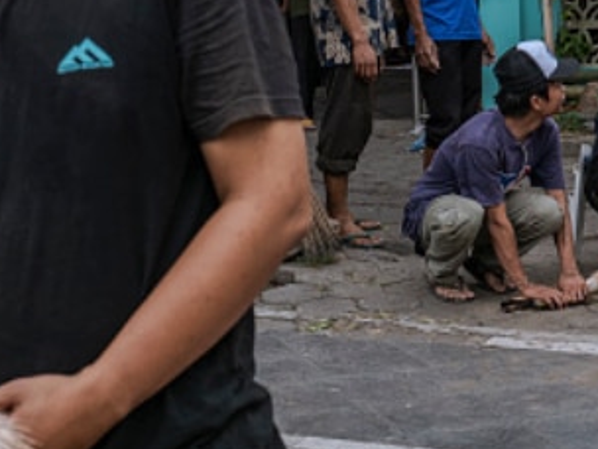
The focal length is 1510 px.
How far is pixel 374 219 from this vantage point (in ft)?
27.9

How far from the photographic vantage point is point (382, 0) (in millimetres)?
7727

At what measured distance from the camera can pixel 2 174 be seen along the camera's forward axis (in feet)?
6.09

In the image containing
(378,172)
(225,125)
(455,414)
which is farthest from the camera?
(378,172)

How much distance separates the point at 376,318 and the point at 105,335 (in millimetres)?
4575

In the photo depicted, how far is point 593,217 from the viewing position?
8389mm

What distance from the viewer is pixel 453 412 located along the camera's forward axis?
5113mm

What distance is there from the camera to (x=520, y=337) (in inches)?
236

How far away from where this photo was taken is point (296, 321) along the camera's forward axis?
6.46m

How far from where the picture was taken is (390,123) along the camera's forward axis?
12.3 m

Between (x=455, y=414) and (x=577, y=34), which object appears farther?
(x=577, y=34)

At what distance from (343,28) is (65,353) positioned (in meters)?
5.76

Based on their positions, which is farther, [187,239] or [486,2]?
[486,2]

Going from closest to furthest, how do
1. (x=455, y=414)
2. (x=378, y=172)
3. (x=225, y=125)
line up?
1. (x=225, y=125)
2. (x=455, y=414)
3. (x=378, y=172)

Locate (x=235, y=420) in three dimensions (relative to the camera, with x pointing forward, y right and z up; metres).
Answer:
(1.97, -0.08, -0.25)

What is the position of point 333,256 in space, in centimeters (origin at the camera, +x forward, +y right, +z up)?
(748, 17, -16)

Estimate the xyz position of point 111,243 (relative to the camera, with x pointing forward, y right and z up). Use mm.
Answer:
(1861, -229, -22)

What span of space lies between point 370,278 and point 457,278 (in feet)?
1.95

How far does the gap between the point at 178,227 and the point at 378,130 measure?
9999 millimetres

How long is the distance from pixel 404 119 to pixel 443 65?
14.2ft

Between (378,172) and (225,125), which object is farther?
(378,172)

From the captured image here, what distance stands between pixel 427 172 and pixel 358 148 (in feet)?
3.22

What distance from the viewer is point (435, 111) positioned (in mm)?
8105
